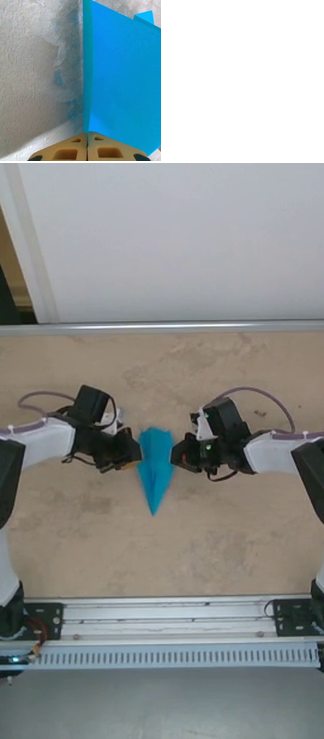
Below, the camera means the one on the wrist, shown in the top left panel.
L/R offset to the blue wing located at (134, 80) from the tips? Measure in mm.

Right: 32 mm

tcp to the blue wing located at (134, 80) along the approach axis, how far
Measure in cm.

Roughly 2 cm

